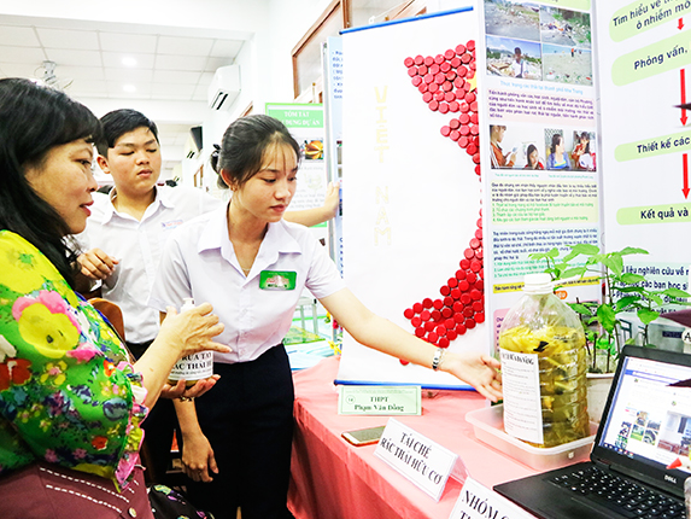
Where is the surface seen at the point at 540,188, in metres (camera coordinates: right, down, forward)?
(0.52, -0.19, 1.32)

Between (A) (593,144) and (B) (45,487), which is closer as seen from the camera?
(B) (45,487)

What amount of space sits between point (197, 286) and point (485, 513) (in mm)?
947

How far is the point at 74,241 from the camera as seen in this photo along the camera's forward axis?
1.04 metres

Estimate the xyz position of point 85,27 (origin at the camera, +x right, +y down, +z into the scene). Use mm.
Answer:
(-2508, -2235, 4833)

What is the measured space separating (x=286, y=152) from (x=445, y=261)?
0.58 metres

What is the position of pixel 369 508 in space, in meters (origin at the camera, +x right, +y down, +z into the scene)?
(0.05, 0.54, 1.08)

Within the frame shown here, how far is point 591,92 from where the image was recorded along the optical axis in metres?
1.41

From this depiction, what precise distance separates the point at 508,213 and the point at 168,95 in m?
7.88

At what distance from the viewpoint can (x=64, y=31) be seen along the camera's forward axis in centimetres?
535

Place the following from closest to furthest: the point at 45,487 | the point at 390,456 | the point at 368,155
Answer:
the point at 45,487, the point at 390,456, the point at 368,155

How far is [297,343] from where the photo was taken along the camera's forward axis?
2.60 meters

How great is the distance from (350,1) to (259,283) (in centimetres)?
302

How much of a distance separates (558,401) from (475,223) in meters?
0.69

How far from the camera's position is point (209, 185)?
28.7ft

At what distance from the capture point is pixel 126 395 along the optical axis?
0.79m

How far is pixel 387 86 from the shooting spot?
1.61 meters

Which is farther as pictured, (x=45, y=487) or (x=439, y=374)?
(x=439, y=374)

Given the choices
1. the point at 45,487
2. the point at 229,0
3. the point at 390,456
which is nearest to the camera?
the point at 45,487

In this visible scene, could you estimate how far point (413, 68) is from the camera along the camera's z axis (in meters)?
1.58

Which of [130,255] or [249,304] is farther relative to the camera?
[130,255]

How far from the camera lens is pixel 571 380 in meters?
0.93

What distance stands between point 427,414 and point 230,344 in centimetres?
57
